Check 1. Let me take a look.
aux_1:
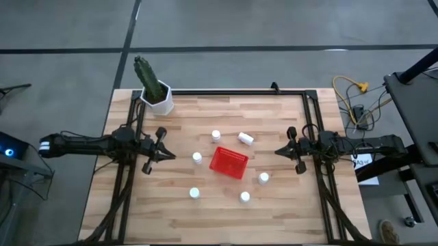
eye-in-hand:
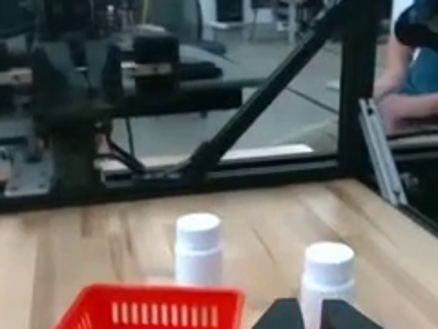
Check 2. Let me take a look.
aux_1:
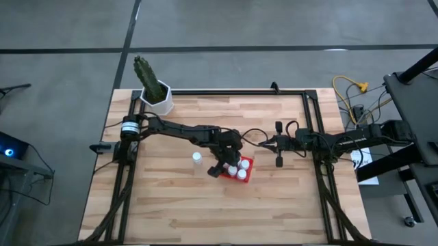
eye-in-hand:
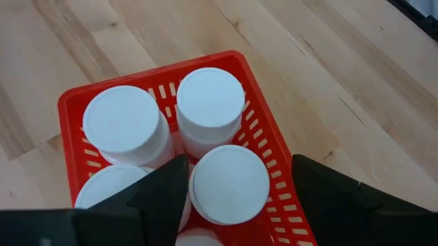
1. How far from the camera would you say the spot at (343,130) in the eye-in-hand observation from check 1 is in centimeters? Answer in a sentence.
That's 80.7 centimeters.
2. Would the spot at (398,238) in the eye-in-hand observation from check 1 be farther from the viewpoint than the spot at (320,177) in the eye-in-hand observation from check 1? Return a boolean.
False
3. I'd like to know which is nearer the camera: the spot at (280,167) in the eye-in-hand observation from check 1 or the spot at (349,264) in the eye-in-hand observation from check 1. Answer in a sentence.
The spot at (349,264) in the eye-in-hand observation from check 1 is closer to the camera.
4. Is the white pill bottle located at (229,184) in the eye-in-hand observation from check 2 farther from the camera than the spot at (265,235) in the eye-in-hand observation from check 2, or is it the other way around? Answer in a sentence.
The spot at (265,235) in the eye-in-hand observation from check 2 is more distant.
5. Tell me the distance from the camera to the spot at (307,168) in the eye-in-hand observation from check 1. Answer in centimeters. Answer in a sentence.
The spot at (307,168) in the eye-in-hand observation from check 1 sits about 79.1 centimeters away.
